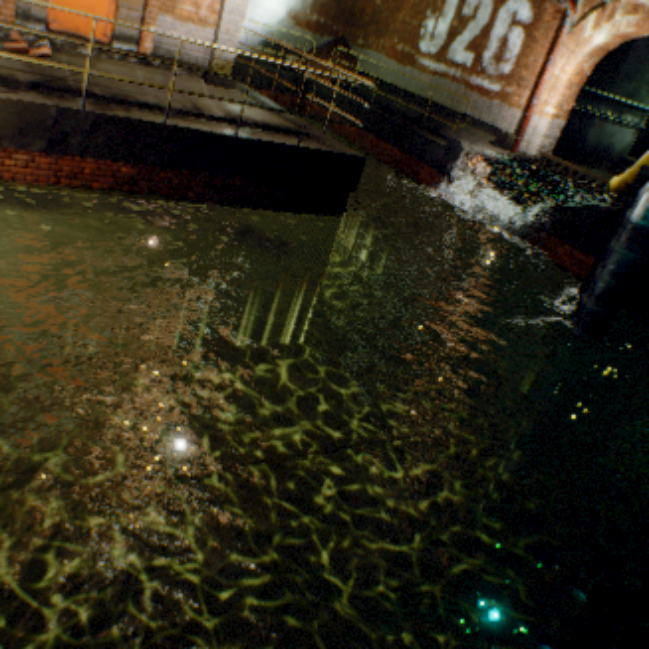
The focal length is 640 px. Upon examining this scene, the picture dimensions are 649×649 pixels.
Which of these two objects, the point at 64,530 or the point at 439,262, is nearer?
the point at 64,530

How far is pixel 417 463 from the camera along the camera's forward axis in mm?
13097

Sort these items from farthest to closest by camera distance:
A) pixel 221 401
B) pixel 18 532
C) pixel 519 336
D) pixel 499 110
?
pixel 499 110 → pixel 519 336 → pixel 221 401 → pixel 18 532

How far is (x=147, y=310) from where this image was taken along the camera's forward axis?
1147 cm

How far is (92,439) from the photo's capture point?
10.5m

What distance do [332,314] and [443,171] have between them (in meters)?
4.88

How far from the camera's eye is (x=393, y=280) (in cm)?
1854

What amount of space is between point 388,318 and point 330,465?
252 inches

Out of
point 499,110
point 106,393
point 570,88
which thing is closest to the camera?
point 106,393

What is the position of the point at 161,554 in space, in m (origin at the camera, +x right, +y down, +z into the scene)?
(-2.38, 3.32, 9.48)

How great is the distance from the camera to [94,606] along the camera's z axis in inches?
335

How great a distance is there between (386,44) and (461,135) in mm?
6041

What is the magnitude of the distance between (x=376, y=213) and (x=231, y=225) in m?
8.52

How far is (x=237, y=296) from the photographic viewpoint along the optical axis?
40.5ft

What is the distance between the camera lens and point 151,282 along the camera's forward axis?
1120 centimetres

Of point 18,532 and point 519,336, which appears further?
point 519,336

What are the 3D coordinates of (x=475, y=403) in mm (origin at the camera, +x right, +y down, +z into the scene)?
(3503, 1805, 14933)

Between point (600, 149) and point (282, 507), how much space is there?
607 inches

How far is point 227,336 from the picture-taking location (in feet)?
41.8

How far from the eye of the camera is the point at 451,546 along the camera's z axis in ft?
37.5

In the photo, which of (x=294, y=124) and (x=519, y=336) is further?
(x=519, y=336)

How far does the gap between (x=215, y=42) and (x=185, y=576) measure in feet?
30.1

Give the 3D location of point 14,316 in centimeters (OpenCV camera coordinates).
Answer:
(-500, -15, 1024)
